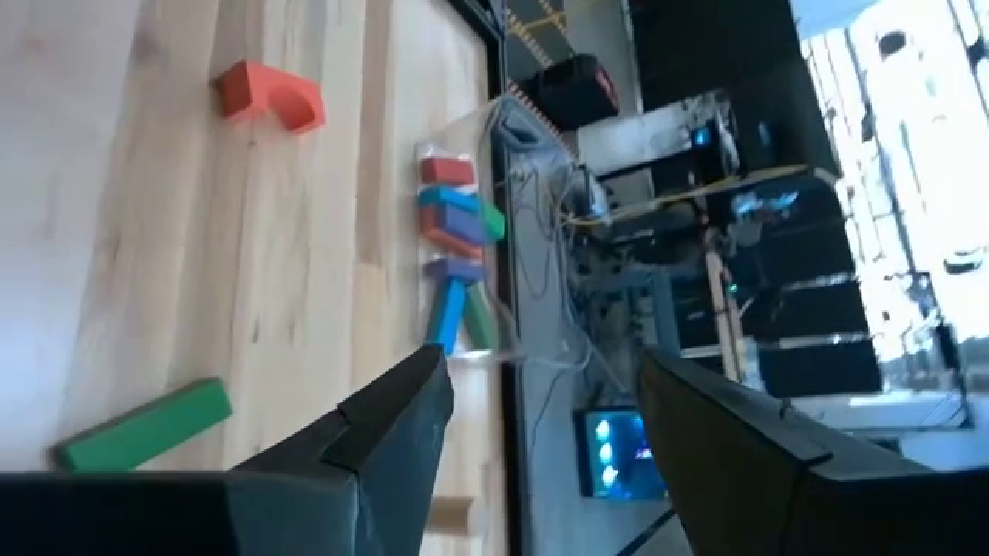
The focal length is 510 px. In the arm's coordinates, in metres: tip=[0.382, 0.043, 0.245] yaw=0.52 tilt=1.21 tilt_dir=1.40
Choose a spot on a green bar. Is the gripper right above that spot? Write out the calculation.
Green bar: pixel (112, 448)
Going straight down, the gripper lands at: (55, 440)
Error right in the image: about 0.018 m
Error up in the image: about -0.003 m
Image right, in the arm's axes = (cos(yaw), sin(yaw)) = (cos(0.52), sin(0.52)) = (0.868, 0.497)
Image up, in the arm's axes = (-sin(yaw), cos(yaw)) = (-0.497, 0.868)
Move = error right * image right + error up * image up = 0.018 * (0.868, 0.497) + (-0.003) * (-0.497, 0.868) = (0.017, 0.006) m
Goal = tip + move = (0.382, 0.043) + (0.017, 0.006) = (0.399, 0.049) m
Distance to move = sqrt(0.017^2 + 0.006^2) = 0.018 m
Lined up (within 0.02 m)? 0.018 < 0.02, so yes
